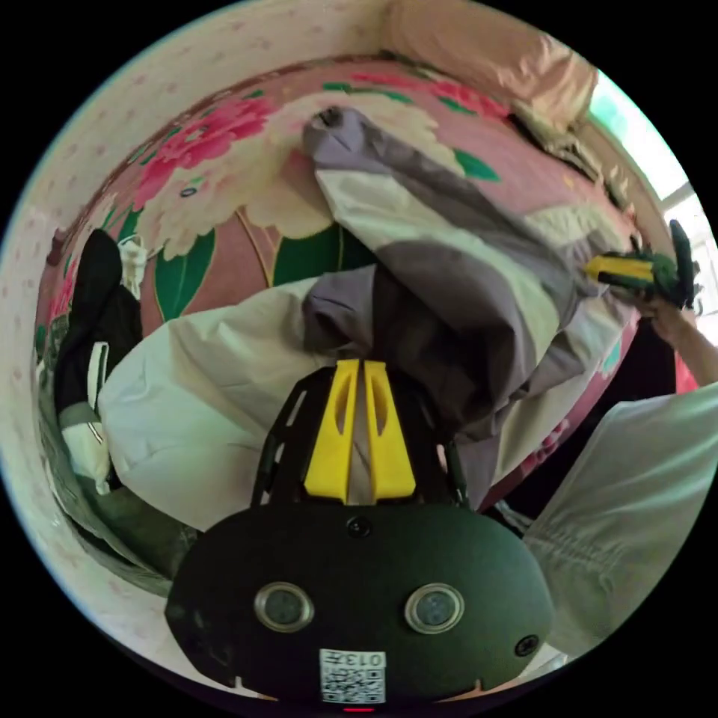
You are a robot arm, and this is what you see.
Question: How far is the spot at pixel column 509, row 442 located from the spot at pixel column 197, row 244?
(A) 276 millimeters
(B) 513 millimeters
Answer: B

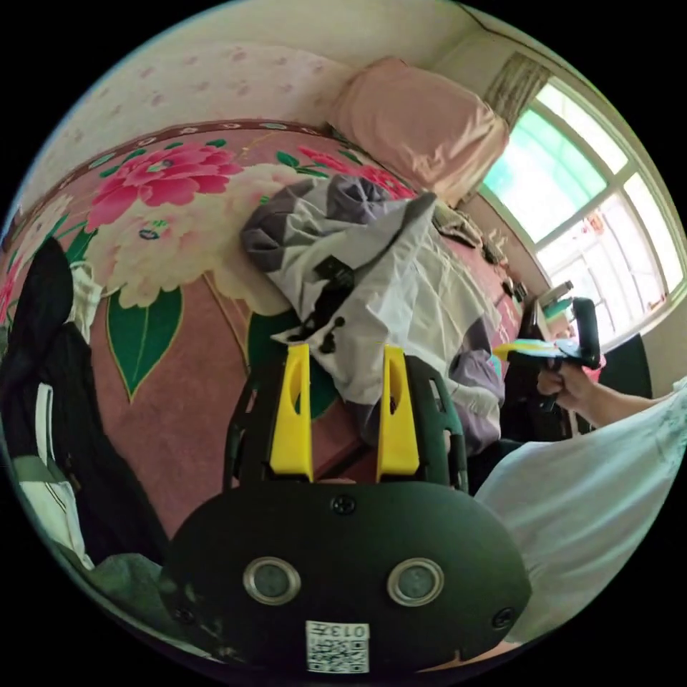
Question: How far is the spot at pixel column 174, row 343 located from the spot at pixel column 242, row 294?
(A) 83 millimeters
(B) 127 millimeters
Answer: B

